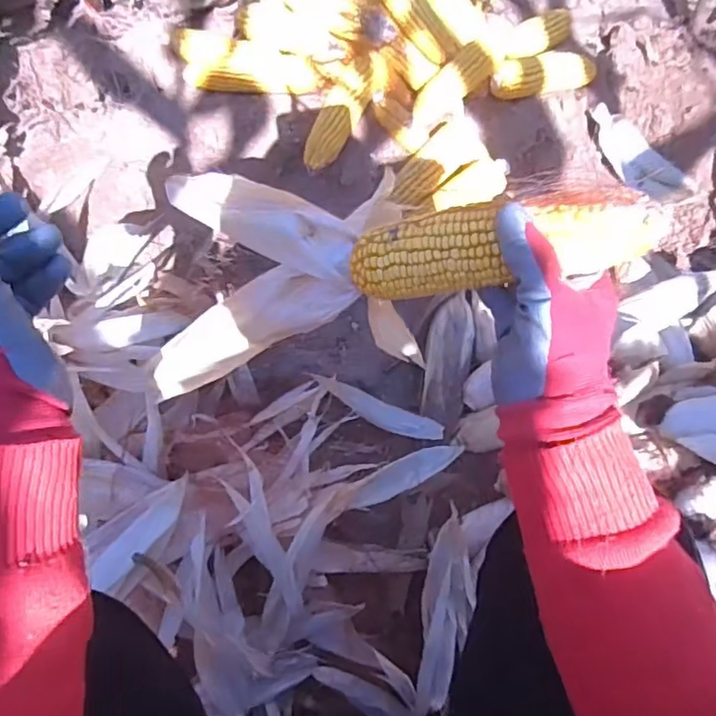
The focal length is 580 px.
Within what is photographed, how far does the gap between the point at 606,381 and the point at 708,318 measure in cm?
59.1

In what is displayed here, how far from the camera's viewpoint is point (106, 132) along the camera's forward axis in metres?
0.844

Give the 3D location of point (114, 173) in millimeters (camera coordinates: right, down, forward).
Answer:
(-356, -269, 851)

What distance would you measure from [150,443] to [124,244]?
1.029ft

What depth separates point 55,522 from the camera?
0.278 meters

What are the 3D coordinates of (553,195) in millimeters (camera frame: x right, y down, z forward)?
(110, -92, 328)

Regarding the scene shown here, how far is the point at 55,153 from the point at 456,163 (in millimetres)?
579

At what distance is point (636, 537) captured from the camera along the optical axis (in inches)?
11.85

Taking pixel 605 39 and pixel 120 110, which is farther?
pixel 605 39

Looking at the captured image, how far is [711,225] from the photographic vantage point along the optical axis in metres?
0.900

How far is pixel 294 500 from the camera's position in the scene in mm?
667

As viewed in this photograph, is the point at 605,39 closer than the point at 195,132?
No

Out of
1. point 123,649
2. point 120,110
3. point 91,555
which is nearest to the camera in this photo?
point 123,649

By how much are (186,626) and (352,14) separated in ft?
2.625

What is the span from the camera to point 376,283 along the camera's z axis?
0.389 m

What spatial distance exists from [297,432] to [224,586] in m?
0.193

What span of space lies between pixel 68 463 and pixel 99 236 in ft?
1.965

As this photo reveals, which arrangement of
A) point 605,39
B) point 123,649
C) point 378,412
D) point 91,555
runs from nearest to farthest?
point 123,649 < point 91,555 < point 378,412 < point 605,39

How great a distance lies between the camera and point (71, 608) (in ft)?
0.907

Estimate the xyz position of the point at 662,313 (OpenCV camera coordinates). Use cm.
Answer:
(40.1, -5.8, 76.5)

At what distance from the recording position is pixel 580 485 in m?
0.308

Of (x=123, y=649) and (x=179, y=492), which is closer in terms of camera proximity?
(x=123, y=649)

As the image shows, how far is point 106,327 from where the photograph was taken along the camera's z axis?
714 millimetres
